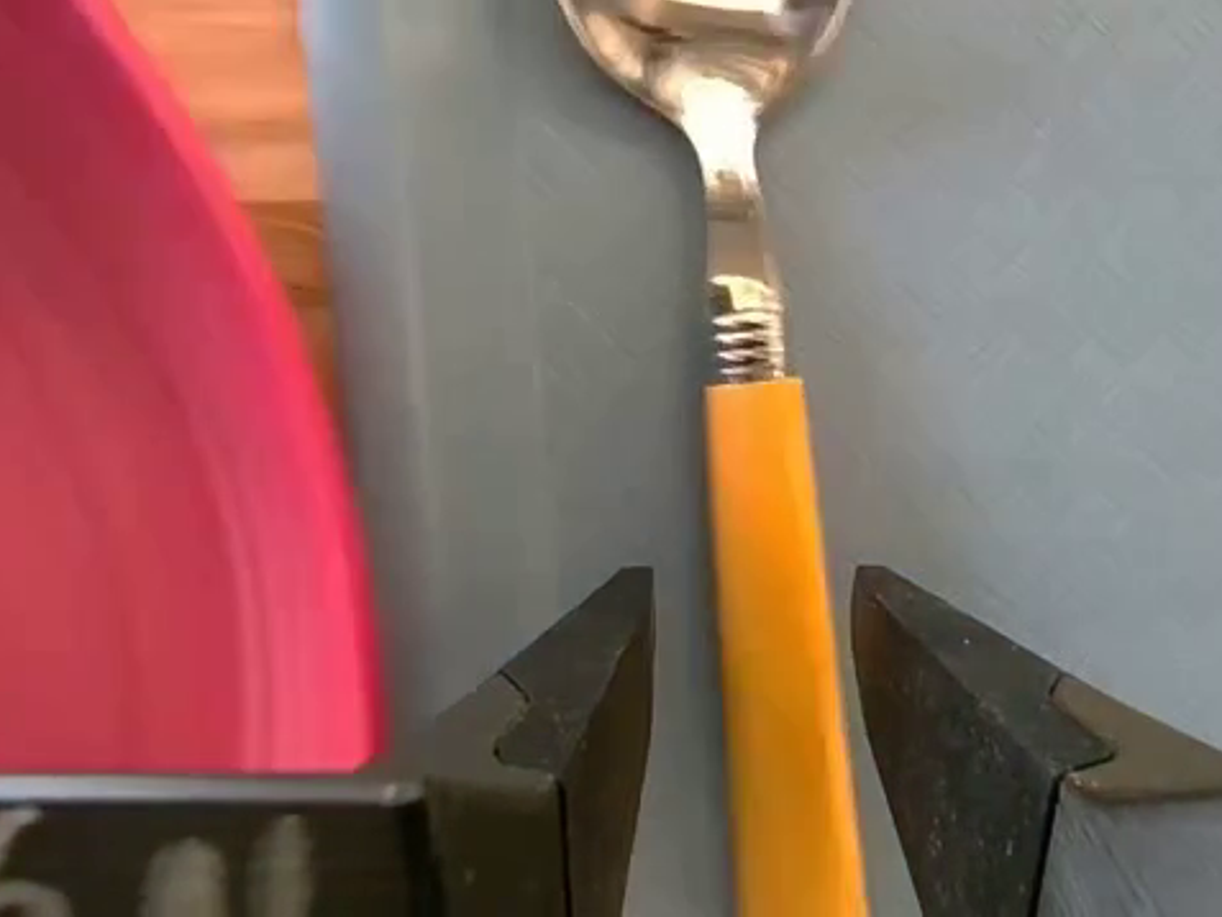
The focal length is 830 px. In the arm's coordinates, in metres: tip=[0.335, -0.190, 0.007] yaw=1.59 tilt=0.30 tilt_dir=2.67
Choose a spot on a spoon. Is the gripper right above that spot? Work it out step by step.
Spoon: at (744, 380)
Going straight down, the gripper lands at: (761, 605)
Gap right in the picture ≈ -0.002 m
Gap up in the picture ≈ 0.030 m
Picture right, in the arm's axes = (cos(yaw), sin(yaw)) = (cos(1.59), sin(1.59)) = (-0.019, 1.000)
Picture up, in the arm's axes = (-sin(yaw), cos(yaw)) = (-1.000, -0.019)
Move = gap right × picture right + gap up × picture up = -0.002 × (-0.019, 1.000) + 0.030 × (-1.000, -0.019) = (-0.030, -0.003) m
New position = tip + move = (0.335, -0.190) + (-0.030, -0.003) = (0.305, -0.193) m
Length of the move = √((-0.030)² + (-0.003)²) = 0.030 m
Lined up (within 0.02 m)? 0.030 ≥ 0.02, so no
